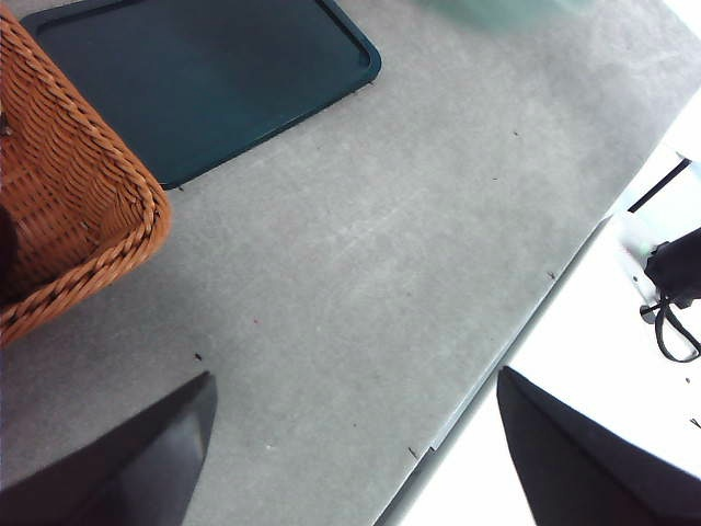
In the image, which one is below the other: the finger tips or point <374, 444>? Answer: Point <374, 444>.
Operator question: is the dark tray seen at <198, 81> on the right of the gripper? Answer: No.
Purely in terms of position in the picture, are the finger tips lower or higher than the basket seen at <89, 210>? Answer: Lower.
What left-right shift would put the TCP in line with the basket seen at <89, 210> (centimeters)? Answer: Left: 16.7 centimeters.
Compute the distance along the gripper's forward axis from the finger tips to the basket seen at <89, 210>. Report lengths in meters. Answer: ~0.195 meters.
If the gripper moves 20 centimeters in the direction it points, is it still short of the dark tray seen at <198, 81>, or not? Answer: Yes.
